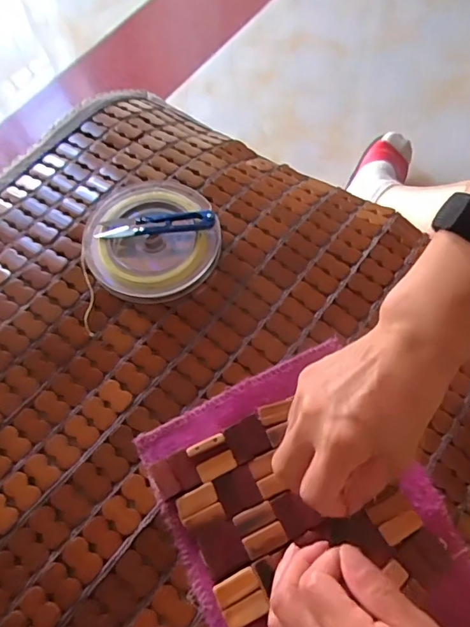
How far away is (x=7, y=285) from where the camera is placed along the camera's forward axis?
419 millimetres

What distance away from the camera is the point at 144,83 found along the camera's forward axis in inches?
45.42

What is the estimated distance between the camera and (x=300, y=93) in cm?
101.0

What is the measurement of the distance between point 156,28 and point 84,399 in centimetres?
101.8

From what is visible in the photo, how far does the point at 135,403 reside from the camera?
1.219 feet

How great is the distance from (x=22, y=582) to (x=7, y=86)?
7.461ft

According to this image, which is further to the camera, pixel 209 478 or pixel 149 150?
pixel 149 150

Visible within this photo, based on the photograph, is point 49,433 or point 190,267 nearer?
point 49,433

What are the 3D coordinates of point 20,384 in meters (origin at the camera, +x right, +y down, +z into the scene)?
(-0.168, 0.056, 0.380)

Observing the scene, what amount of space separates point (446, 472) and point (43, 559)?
0.286m

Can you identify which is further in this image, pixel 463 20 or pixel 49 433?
pixel 463 20

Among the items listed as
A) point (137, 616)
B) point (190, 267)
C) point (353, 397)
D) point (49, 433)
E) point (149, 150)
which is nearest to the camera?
point (353, 397)

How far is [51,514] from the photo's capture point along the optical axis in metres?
0.334

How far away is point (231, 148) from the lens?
51.0 centimetres

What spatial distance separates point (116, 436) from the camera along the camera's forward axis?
36.1 centimetres

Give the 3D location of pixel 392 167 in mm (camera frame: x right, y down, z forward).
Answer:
(264, -245, 810)

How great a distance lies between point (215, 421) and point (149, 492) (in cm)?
6.7

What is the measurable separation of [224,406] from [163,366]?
5.9cm

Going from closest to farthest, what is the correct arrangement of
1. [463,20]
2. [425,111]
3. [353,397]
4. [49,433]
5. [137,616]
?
1. [353,397]
2. [137,616]
3. [49,433]
4. [425,111]
5. [463,20]

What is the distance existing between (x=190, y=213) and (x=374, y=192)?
470 mm

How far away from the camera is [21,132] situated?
1.266 metres

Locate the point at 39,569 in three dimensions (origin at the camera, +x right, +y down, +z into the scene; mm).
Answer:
(-128, 168, 318)

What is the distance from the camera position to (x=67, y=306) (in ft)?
1.331
